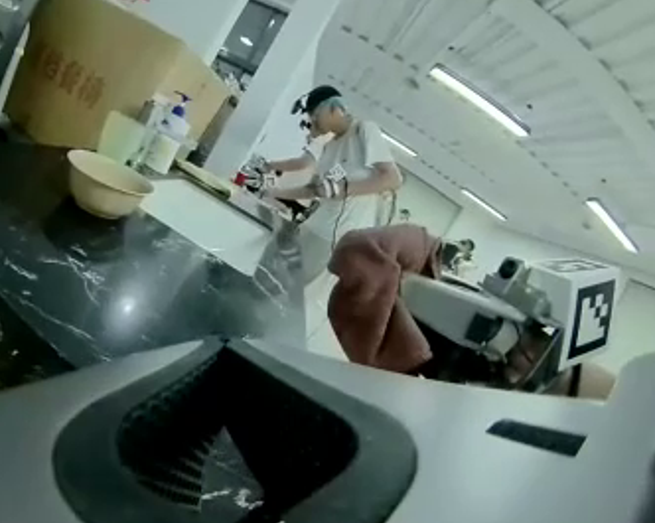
Let me know the depth of the worktop at <60, 273>. Round it. Say it as you would aloud.
=> seventeen centimetres
What's the depth to the surface at <474, 44>? Round it. Say it as you would aloud.
=> two hundred forty-two centimetres
Depth reading at the surface at <208, 18>? Round it. Say it as you would aloud.
=> ninety-five centimetres
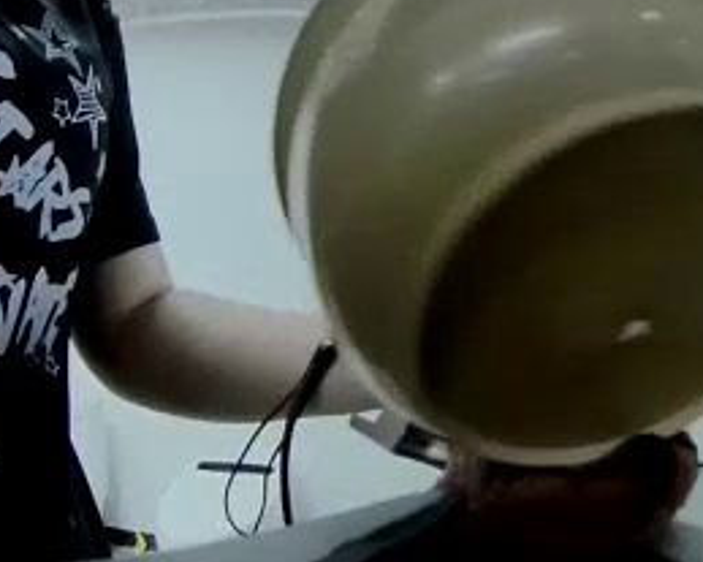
Let me know the depth of the surface at <204, 85>. Round it. Say it as you would aloud.
=> one hundred ninety-seven centimetres
What's the depth to the surface at <204, 462>? Round it. Say it as you would aloud.
=> one hundred seventy-five centimetres
Depth reading at the surface at <226, 446>? Round it. Say it as you would aloud.
=> one hundred eighty-one centimetres
